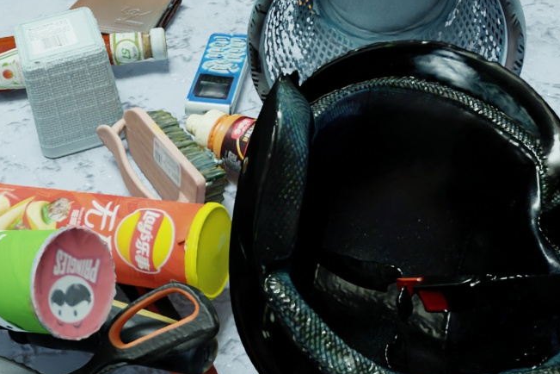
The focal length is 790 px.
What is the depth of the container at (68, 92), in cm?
77.0
